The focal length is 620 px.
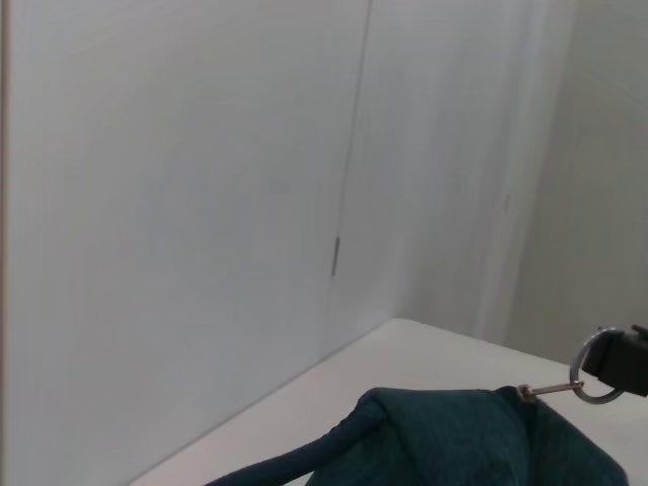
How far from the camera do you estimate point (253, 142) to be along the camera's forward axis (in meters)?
0.472

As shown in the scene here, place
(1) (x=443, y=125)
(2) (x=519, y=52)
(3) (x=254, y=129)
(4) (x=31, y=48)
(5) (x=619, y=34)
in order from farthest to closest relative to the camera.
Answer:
1. (5) (x=619, y=34)
2. (2) (x=519, y=52)
3. (1) (x=443, y=125)
4. (3) (x=254, y=129)
5. (4) (x=31, y=48)

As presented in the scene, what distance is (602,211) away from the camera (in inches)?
58.08

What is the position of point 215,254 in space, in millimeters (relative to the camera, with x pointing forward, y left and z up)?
(465, 77, -7)

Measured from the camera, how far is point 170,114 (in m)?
0.388

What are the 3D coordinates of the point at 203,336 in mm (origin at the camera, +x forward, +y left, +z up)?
(479, 89, -70)

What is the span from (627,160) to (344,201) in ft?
3.487

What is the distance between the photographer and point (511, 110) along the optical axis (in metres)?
1.122

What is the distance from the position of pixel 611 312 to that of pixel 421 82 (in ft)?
3.370

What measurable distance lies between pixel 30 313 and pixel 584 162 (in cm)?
141.5

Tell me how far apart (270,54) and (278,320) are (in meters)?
0.242

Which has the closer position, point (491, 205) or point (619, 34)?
point (491, 205)

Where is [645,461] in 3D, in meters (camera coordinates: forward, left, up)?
(0.606, -0.320, -0.210)

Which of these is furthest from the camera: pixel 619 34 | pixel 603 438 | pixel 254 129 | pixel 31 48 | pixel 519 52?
pixel 619 34

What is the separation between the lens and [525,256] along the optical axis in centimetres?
159.2

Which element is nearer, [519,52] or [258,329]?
[258,329]

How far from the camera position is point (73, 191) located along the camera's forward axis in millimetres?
339

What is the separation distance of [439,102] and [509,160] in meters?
0.459

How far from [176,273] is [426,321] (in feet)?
2.117

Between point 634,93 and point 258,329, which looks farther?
point 634,93

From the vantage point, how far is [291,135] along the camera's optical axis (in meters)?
0.515

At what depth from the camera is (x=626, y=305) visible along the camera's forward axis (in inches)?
58.11

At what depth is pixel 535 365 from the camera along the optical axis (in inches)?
32.34
